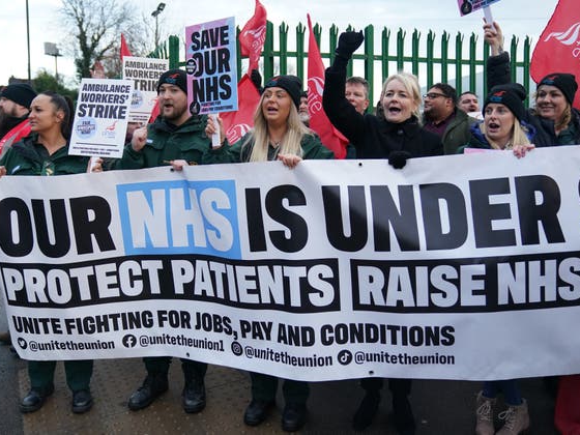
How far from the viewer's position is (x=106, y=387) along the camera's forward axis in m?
4.01

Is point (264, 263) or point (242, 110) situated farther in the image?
point (242, 110)

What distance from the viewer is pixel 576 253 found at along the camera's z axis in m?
2.89

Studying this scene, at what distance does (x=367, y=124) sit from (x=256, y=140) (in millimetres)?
682

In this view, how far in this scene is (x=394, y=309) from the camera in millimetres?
3004

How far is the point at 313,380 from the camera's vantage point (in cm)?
307

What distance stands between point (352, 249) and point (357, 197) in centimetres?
27

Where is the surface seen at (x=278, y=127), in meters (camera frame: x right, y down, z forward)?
(-0.07, -0.55, 3.54)

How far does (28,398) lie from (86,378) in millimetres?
369

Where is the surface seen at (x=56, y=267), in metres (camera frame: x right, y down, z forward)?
(-1.38, 0.30, 3.47)

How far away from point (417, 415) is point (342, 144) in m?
2.44

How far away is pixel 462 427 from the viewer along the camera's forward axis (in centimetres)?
340

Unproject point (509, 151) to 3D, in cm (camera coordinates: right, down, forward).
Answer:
(113, -34, 295)

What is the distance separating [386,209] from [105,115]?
1.82 meters

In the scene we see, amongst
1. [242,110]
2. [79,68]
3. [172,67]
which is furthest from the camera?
[79,68]

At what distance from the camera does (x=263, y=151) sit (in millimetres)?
3459

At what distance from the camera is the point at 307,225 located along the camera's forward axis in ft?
10.2

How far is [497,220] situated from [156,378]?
2363 millimetres

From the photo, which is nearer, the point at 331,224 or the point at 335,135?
the point at 331,224

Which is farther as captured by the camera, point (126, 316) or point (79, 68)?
point (79, 68)

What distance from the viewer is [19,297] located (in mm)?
3543

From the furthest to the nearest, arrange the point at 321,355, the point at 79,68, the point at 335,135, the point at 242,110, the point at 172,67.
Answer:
the point at 79,68 > the point at 172,67 > the point at 242,110 > the point at 335,135 > the point at 321,355

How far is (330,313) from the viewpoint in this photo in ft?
10.0
